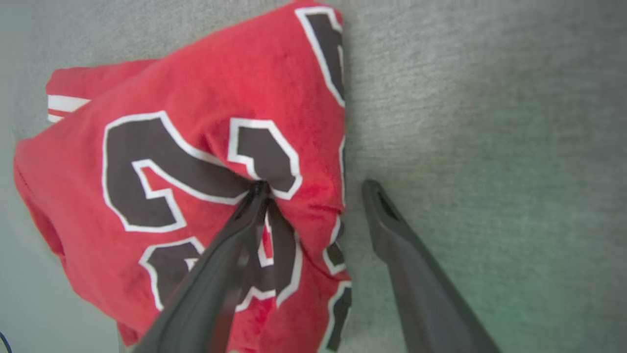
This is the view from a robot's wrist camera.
Measured from the camera, the closer of the spot at pixel (103, 194) and the spot at pixel (502, 52) is the spot at pixel (502, 52).
The garment at (185, 88) is at a depth of 78 mm.
Between the spot at pixel (291, 29) and the spot at pixel (91, 211), the nearer to the camera turns out to be the spot at pixel (291, 29).
Measured point to point, the spot at pixel (291, 29) and the garment at (185, 88) are 39 mm apart.
The estimated depth of the spot at pixel (156, 192) from the camera is 85 mm.
The Euclidean distance from the spot at pixel (403, 76) to the spot at pixel (502, 52) measures 26 mm.
The distance of the spot at pixel (156, 192) from the spot at pixel (268, 13) is about 72 mm.
